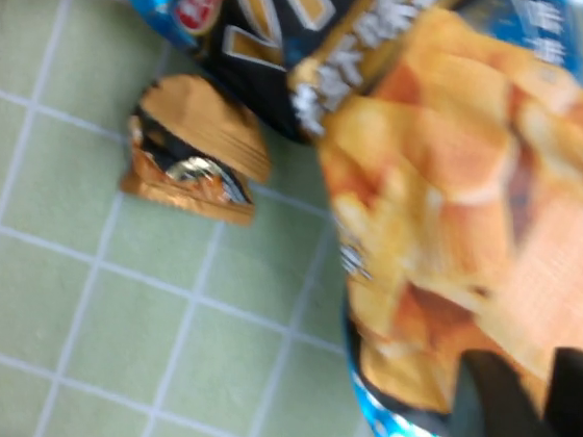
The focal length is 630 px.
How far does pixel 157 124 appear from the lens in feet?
0.680

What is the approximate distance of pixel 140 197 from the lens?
229 mm

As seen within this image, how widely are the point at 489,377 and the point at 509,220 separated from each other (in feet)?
0.229

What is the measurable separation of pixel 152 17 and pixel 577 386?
16.4 cm

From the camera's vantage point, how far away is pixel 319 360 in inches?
9.26

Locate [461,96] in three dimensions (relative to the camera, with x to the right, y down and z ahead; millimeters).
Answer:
(43, -31, 162)

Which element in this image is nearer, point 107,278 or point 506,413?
point 506,413

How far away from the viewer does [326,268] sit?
23.3 cm

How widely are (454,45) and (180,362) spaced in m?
0.145

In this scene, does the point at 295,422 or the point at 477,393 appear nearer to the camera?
the point at 477,393

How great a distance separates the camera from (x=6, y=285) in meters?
0.229

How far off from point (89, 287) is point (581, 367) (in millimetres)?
176

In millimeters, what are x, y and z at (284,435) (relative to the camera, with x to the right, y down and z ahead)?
(-3, 82, 236)

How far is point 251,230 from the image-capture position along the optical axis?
231 millimetres

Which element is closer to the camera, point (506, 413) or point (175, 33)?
point (506, 413)

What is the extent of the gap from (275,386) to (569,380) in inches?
5.72

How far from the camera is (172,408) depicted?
0.233m

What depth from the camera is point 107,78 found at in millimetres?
227

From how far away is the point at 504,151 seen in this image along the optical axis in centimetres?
15.8

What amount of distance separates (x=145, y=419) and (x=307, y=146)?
0.389 ft

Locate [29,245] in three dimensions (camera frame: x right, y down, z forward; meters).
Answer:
(-0.096, 0.010, 0.228)
